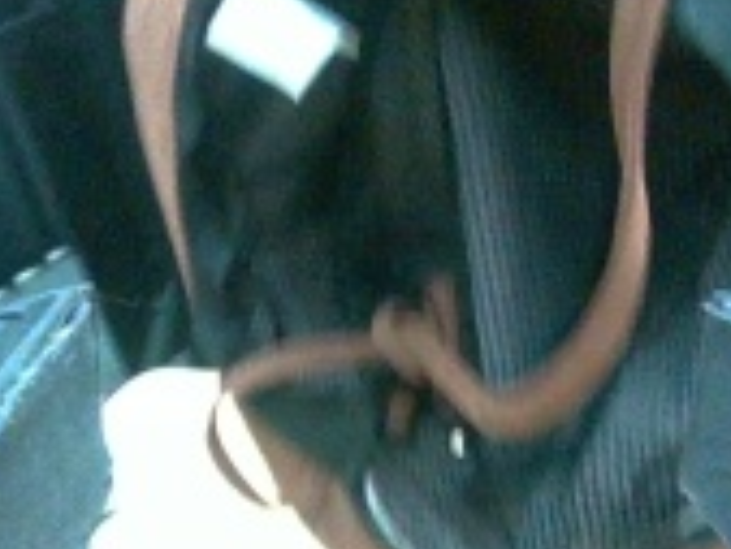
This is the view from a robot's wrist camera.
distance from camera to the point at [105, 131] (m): 1.55
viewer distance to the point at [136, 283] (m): 1.67
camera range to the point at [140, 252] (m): 1.66
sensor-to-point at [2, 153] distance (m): 2.55
